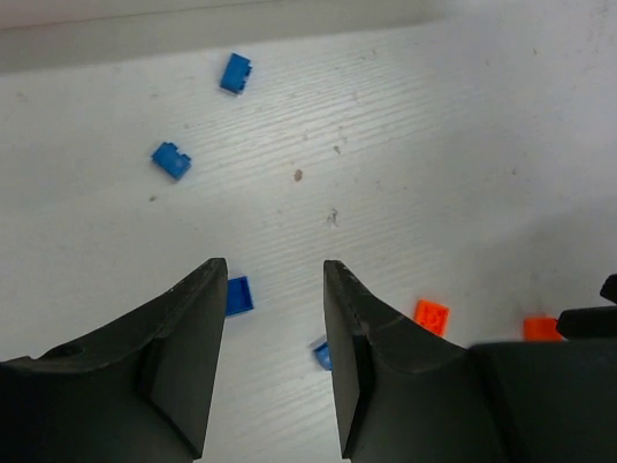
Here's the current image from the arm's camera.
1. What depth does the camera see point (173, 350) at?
about 84 mm
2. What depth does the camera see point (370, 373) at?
about 70 mm
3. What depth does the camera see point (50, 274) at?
about 195 mm
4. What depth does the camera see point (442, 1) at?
about 249 mm
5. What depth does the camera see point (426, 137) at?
about 242 mm
